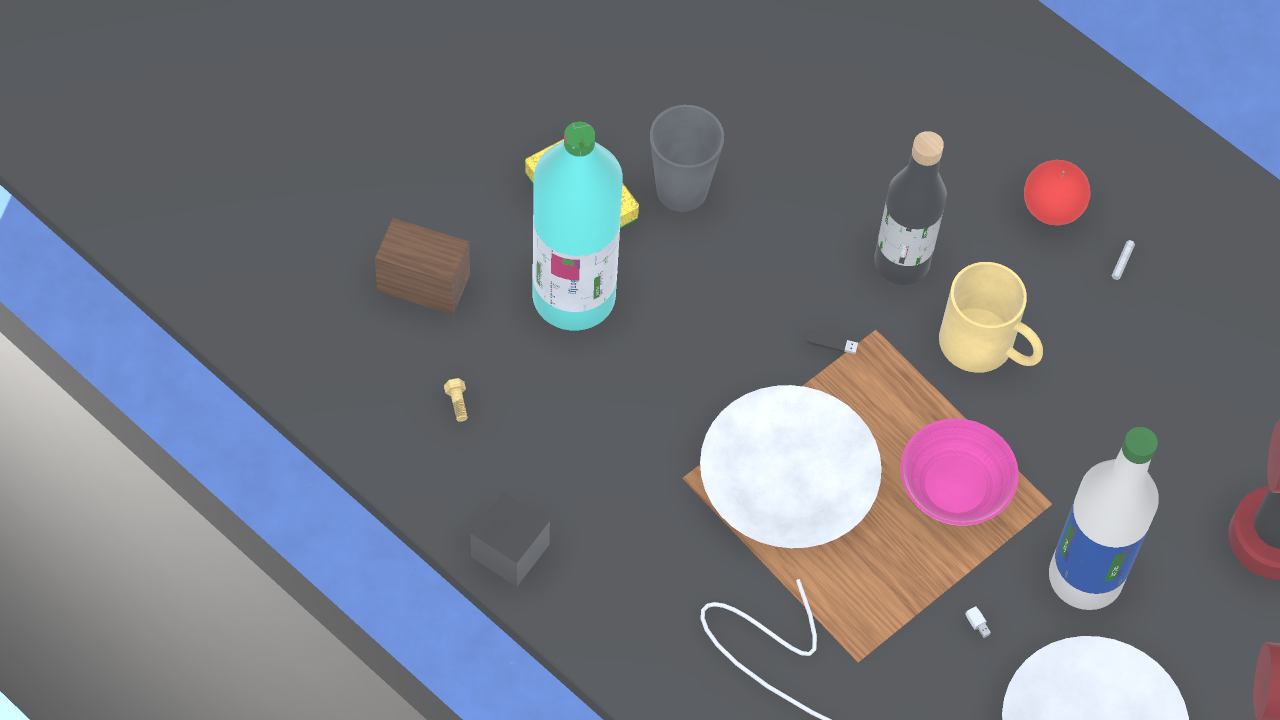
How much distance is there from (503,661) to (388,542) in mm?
228

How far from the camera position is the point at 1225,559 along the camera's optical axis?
9.908 feet

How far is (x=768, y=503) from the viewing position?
3024 millimetres

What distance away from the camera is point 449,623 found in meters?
3.884

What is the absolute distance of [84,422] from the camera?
2.546 m

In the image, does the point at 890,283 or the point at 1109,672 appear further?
the point at 890,283

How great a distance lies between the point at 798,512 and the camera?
9.911 ft

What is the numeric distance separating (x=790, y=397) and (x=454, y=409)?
1.136 ft

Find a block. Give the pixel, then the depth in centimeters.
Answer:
(422,266), 306.5 centimeters

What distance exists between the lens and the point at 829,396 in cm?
307.0

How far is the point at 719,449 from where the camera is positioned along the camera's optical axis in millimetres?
3041

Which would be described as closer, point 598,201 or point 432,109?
point 598,201

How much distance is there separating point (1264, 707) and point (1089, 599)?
14.53 inches

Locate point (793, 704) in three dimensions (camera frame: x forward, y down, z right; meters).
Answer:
(2.928, 0.339, 0.151)

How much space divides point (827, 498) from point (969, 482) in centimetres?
14.8

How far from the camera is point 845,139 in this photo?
127.67 inches

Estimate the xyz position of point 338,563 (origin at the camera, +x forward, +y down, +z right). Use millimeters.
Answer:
(3919, 268, -397)

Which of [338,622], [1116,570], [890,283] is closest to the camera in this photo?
[338,622]
